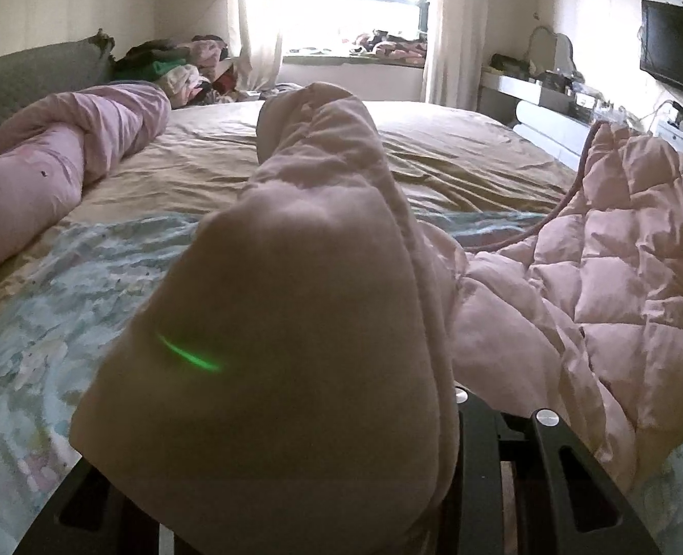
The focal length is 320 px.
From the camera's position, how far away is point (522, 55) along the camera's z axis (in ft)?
6.513

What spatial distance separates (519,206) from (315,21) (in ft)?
9.697

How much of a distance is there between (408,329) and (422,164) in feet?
2.337

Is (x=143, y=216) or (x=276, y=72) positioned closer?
(x=143, y=216)

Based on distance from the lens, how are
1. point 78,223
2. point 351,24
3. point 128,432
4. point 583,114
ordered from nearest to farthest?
point 128,432 < point 78,223 < point 583,114 < point 351,24

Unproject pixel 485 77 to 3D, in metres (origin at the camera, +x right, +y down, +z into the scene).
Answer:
(1.265, -1.712, 2.132)

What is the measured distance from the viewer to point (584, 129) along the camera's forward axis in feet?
4.027

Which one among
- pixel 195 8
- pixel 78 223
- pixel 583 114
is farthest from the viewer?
pixel 195 8

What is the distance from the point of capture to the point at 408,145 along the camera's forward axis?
81.2cm

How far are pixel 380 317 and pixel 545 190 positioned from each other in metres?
0.787

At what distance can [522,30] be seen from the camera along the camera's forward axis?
181.3 cm

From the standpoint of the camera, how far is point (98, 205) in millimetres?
544

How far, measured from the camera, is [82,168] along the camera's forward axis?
55.6 cm

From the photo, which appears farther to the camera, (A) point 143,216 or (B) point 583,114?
(B) point 583,114

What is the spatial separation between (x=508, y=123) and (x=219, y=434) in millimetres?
2975

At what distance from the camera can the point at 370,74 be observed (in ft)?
7.360

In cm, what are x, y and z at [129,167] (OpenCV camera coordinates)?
(-60.1, -30.4, 71.0)

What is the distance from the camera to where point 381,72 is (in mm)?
2232

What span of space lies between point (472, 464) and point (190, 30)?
2.930 m

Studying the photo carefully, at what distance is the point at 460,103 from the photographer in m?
2.299

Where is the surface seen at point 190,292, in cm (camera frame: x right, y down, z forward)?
(-3.2, 0.4, 6.1)

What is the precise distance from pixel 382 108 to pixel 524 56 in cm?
207.1

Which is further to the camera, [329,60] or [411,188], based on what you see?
[329,60]
